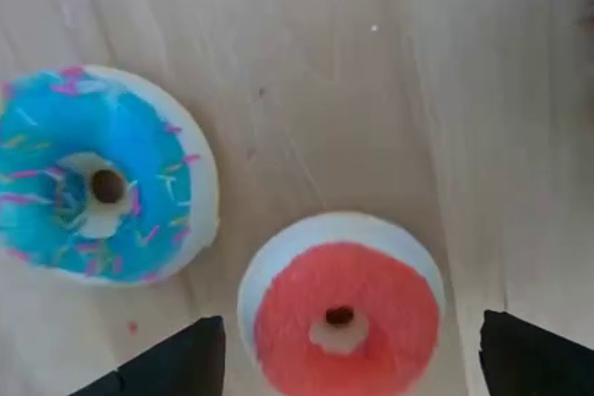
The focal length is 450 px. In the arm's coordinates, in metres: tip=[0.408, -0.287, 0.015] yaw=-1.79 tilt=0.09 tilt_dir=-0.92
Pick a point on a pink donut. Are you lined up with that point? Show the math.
Pink donut: at (343, 330)
Spot straight below the gripper: (349, 324)
Gap right in the image ≈ -0.002 m
Gap up in the image ≈ -0.001 m
Image right, in the arm's axes = (cos(yaw), sin(yaw)) = (cos(-1.79), sin(-1.79)) = (-0.217, -0.976)
Image up, in the arm's axes = (-sin(yaw), cos(yaw)) = (0.976, -0.217)
Move = gap right × image right + gap up × image up = -0.002 × (-0.217, -0.976) + (-0.001) × (0.976, -0.217) = (-0.001, 0.002) m
New position = tip + move = (0.408, -0.287) + (-0.001, 0.002) = (0.407, -0.285) m
Length of the move = √((-0.001)² + 0.002²) = 0.002 m
Lined up (within 0.02 m)? 0.002 < 0.02, so yes
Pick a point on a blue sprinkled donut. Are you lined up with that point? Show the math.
Blue sprinkled donut: at (99, 172)
Spot straight below the gripper: (349, 324)
Gap right in the image ≈ -0.056 m
Gap up in the image ≈ 0.037 m
Image right, in the arm's axes = (cos(yaw), sin(yaw)) = (cos(-1.79), sin(-1.79)) = (-0.217, -0.976)
Image up, in the arm's axes = (-sin(yaw), cos(yaw)) = (0.976, -0.217)
Move = gap right × image right + gap up × image up = -0.056 × (-0.217, -0.976) + 0.037 × (0.976, -0.217) = (0.048, 0.047) m
New position = tip + move = (0.408, -0.287) + (0.048, 0.047) = (0.456, -0.240) m
Length of the move = √(0.048² + 0.047²) = 0.067 m
Lined up (within 0.02 m)? 0.067 ≥ 0.02, so no
